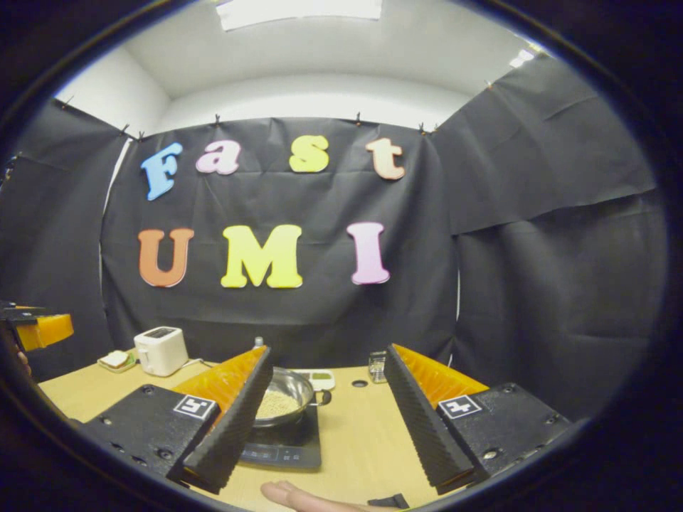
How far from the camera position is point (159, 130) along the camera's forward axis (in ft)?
2.858

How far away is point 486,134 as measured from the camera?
72.8cm

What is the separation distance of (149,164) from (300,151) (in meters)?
0.875

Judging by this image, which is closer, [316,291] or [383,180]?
[316,291]

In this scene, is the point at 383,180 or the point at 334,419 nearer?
the point at 334,419

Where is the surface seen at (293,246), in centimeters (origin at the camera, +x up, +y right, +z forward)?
(4.8, -21.1, 99.4)

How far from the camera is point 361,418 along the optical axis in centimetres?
44.3

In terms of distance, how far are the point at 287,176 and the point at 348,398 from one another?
1.086 m

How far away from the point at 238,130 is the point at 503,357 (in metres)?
1.795

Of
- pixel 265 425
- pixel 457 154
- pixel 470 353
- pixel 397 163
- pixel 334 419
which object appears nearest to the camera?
pixel 265 425

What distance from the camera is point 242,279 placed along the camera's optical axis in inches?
37.09

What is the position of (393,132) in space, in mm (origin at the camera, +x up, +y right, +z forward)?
(842, 322, 1169)

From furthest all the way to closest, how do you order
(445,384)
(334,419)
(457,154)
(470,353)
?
(457,154) → (470,353) → (334,419) → (445,384)

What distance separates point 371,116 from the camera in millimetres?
1206

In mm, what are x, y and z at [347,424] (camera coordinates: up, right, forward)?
(-469, 24, 414)

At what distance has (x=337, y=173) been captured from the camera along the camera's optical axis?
108.6 centimetres

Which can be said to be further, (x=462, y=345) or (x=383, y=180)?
(x=383, y=180)

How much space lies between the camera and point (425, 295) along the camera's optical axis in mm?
992

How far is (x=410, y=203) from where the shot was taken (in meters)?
1.052

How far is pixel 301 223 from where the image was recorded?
1.019 metres

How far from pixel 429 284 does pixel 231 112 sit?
1.619m

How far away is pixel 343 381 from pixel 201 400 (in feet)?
2.447

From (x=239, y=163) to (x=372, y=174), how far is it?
0.693 m
